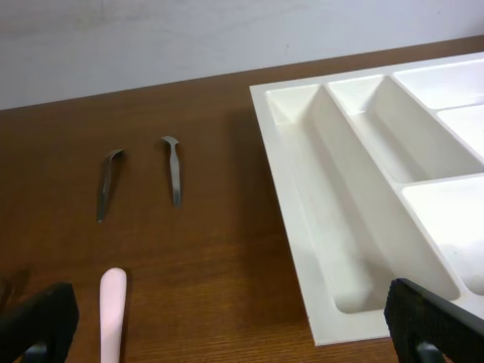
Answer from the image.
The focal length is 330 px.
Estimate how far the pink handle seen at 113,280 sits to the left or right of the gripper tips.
left by 10.1 cm

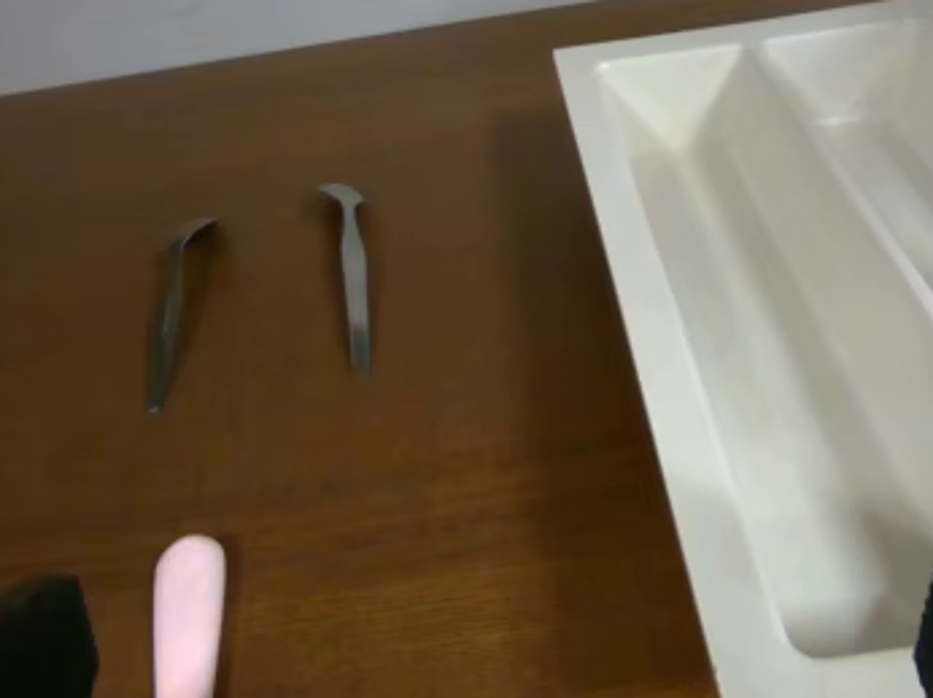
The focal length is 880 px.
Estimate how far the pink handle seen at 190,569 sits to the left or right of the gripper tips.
left by 10.1 cm

